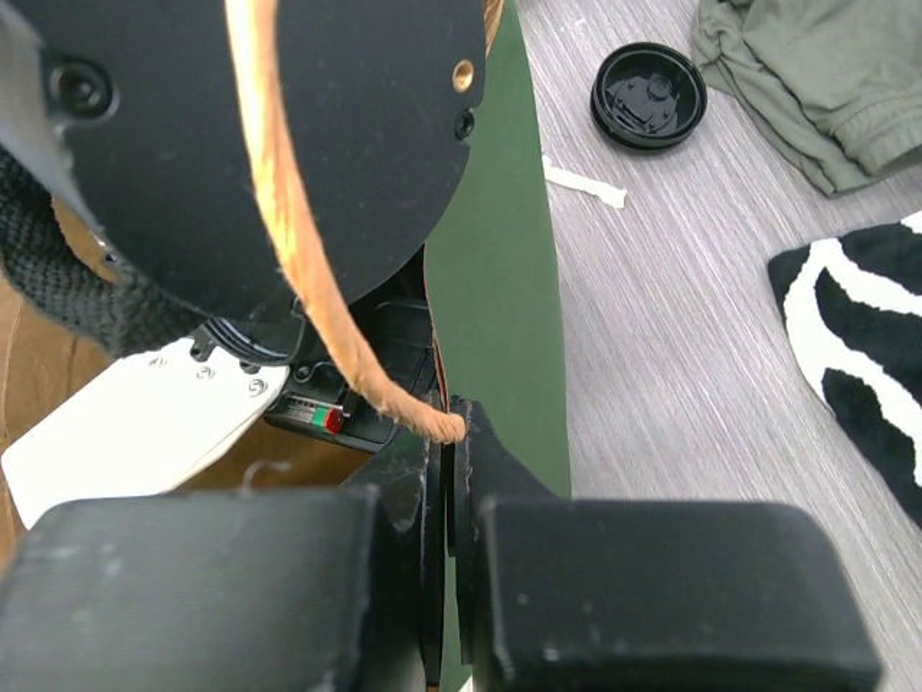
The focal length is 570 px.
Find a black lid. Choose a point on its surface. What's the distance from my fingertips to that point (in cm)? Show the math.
Where the fingertips would meet: at (452, 414), depth ≈ 14.9 cm
Black lid: at (649, 101), depth ≈ 46.1 cm
Forward = object depth − fingertip depth = 46.1 − 14.9 = 31.2 cm
Right of the fingertips ≈ 15.6 cm
Down from the fingertips ≈ -21.9 cm
Total distance = √(forward² + right² + down²) = √(31.2² + 15.6² + (-21.9)²) = 41.2 cm
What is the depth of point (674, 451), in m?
0.402
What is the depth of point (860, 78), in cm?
44.3
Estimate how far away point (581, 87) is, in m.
0.487
